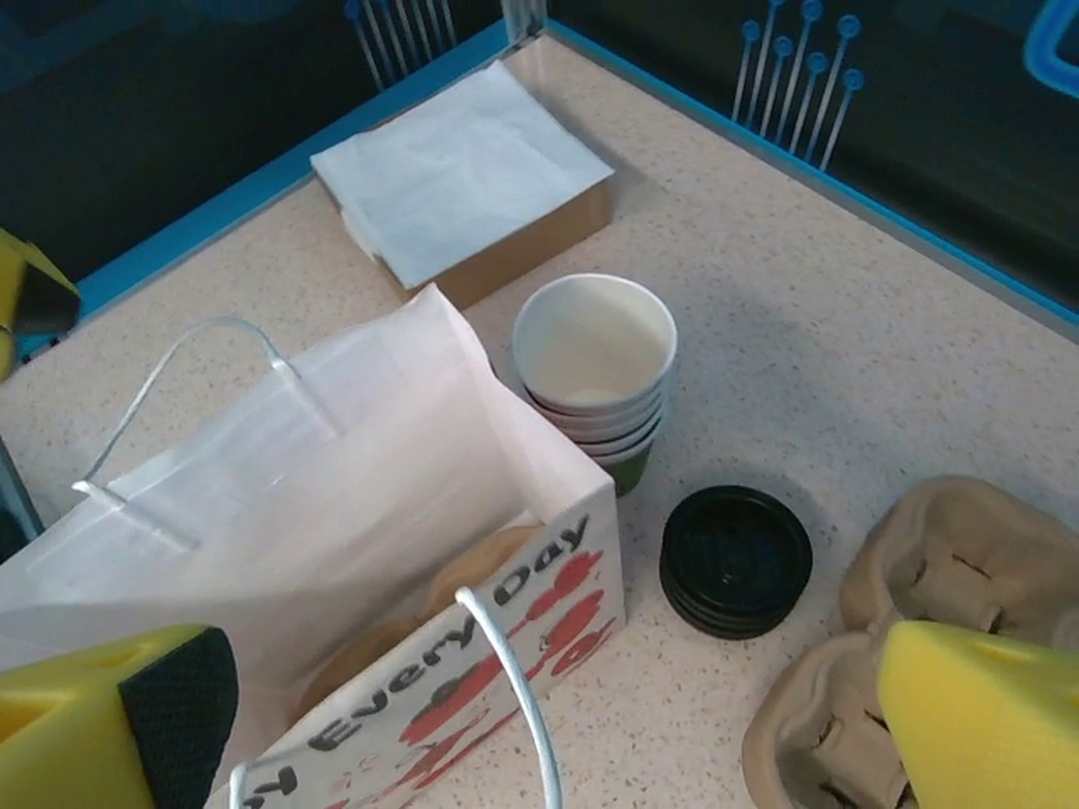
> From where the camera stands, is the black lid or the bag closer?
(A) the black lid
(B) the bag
(B)
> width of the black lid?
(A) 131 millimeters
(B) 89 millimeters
(B)
